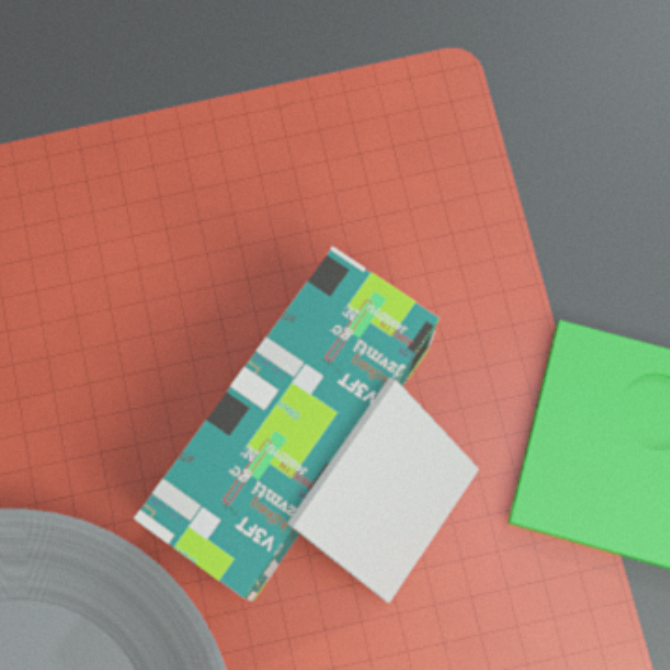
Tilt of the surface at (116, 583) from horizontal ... 29°
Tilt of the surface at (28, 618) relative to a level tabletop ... 0°
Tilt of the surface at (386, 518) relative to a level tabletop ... 52°
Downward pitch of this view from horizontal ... 76°
